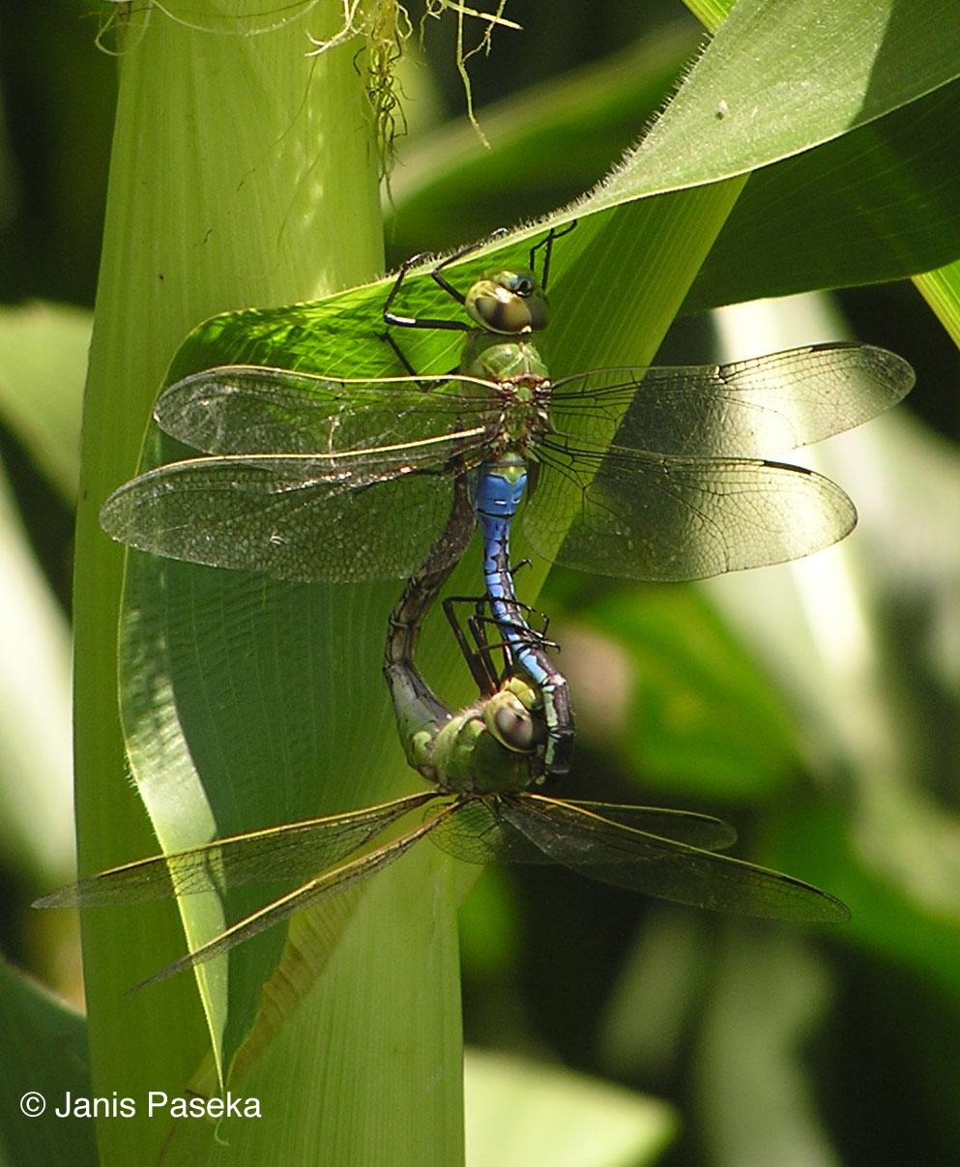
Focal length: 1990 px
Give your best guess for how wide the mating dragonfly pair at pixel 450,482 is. 0.089 meters
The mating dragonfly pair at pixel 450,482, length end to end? 0.138 meters
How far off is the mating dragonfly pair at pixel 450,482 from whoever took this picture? 0.278 meters
